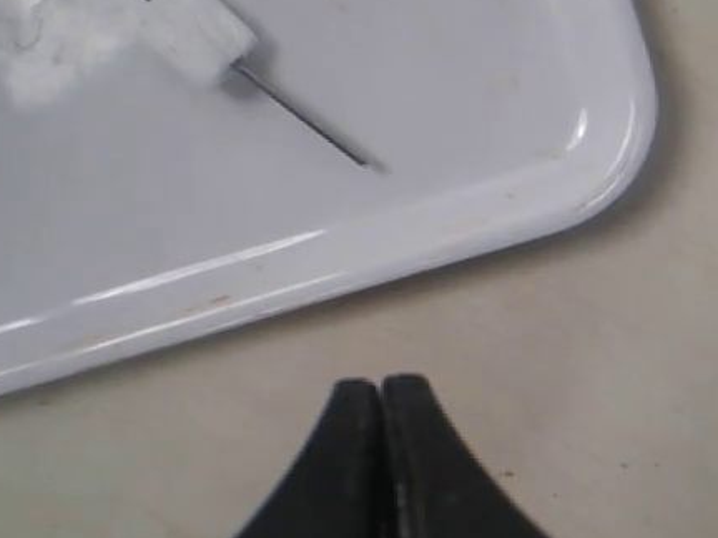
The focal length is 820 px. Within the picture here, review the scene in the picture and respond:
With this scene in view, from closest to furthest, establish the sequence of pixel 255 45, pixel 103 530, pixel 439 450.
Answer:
pixel 439 450 < pixel 255 45 < pixel 103 530

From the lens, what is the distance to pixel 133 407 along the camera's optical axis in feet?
0.810

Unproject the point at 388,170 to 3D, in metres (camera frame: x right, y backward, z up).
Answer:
(0.008, -0.222, 0.027)

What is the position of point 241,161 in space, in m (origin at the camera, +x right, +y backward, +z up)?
(-0.033, -0.229, 0.030)

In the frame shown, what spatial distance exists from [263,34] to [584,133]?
9.1cm

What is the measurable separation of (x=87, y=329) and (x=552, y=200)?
136 mm

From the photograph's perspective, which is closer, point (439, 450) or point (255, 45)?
point (439, 450)

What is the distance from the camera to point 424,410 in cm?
10.5

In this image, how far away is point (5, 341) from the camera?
248 mm

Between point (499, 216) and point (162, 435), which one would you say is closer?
point (499, 216)

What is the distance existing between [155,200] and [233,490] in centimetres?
8.7

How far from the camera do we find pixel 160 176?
0.235 meters

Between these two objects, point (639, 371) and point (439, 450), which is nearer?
point (439, 450)

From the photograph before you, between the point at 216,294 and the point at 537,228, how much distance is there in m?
0.090

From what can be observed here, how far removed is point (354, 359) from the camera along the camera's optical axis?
231mm

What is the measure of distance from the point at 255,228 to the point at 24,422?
9.5 cm

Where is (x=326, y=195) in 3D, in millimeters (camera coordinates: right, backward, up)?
(-9, -226, 21)

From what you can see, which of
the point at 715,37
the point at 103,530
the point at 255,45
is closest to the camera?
the point at 715,37

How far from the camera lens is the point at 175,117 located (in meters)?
0.231

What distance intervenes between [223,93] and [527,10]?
8.6 centimetres

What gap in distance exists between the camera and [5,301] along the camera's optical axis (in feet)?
0.818

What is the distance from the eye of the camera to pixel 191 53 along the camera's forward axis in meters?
0.227

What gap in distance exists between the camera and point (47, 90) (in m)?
0.238
